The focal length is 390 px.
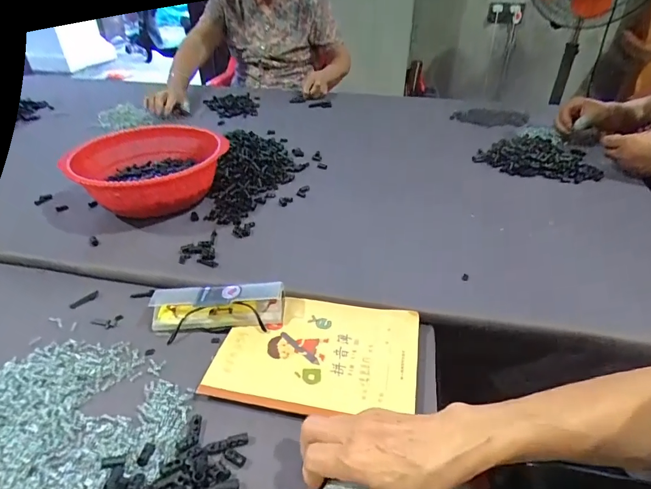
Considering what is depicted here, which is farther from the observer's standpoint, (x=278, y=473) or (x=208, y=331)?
(x=208, y=331)

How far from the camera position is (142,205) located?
0.583 meters

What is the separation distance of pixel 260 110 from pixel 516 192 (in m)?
0.720

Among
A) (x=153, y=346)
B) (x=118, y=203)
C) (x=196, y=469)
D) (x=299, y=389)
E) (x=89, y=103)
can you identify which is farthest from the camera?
(x=89, y=103)

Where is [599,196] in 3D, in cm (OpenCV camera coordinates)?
(51.6, -9.1, 74.3)

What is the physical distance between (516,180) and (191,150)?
62.2cm

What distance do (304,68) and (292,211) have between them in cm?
93.5

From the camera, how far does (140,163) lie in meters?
0.737

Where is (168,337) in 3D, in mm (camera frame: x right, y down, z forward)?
(-184, 108, 461)

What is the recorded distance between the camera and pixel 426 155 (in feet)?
3.582

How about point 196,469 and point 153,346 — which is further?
point 153,346

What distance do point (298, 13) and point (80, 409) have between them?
56.28 inches

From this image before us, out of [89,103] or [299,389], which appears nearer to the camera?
[299,389]

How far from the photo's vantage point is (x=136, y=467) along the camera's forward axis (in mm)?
330

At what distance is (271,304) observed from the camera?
467mm

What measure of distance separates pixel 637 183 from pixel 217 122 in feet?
3.080

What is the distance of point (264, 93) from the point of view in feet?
3.934

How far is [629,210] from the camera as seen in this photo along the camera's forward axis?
74.5cm

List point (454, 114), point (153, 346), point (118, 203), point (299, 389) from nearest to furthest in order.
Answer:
point (299, 389), point (153, 346), point (118, 203), point (454, 114)

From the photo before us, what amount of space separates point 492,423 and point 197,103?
111.8 centimetres

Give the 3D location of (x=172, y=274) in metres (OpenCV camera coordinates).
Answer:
(-0.206, 0.040, 0.531)

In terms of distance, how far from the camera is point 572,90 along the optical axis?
2.142 meters

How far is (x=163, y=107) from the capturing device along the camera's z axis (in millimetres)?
1038
